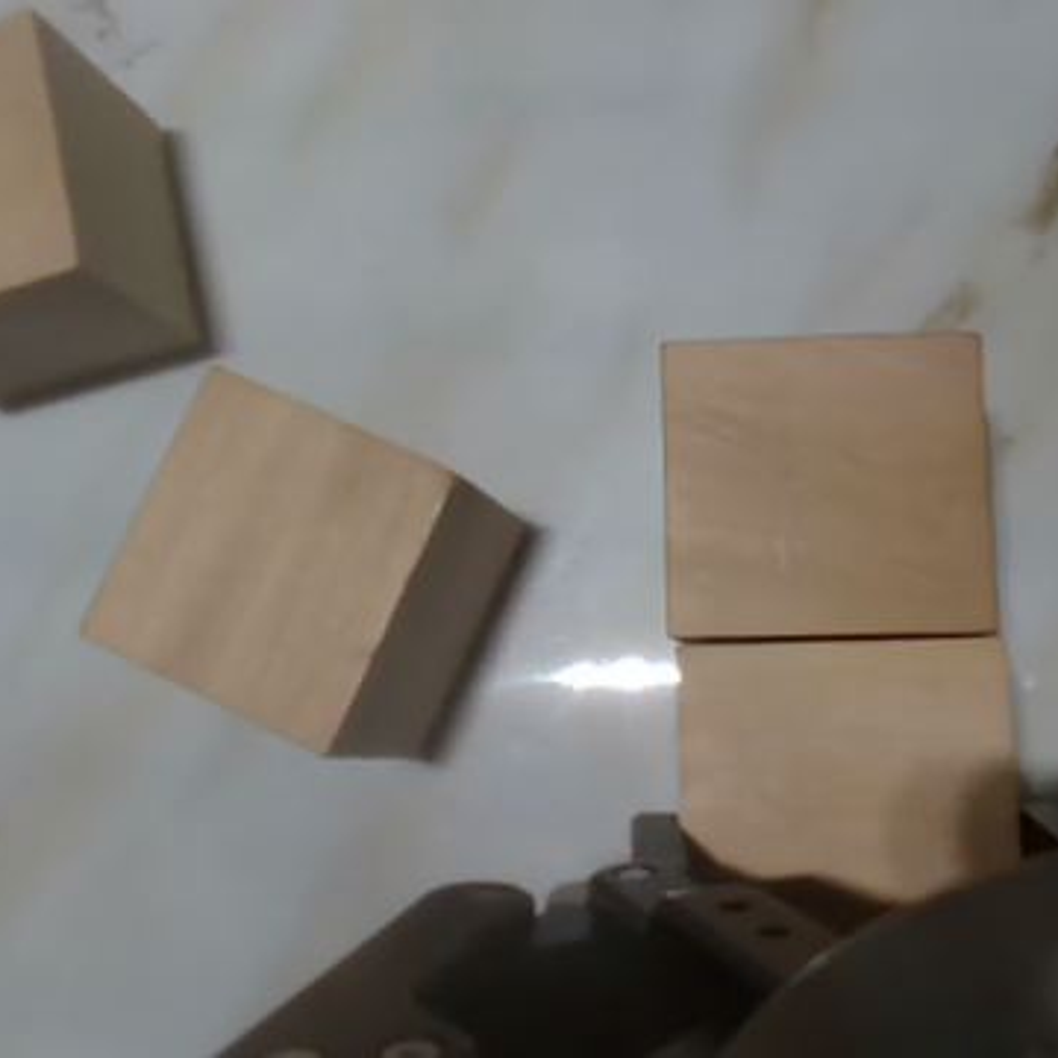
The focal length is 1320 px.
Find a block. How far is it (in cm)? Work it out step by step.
Location: (850, 771)
Endpoints: (679, 778), (1017, 769)
Size in the image = sqrt((1017 - 679)**2 + (778 - 769)**2) = 338 px
True size ~ 5.0 cm
Distance from the camera = focal length * true size / size in the image = 1320 * 5.0 / 338 = 19.5 cm
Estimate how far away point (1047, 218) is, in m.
0.26
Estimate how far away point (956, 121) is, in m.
0.26
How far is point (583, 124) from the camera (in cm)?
27.2
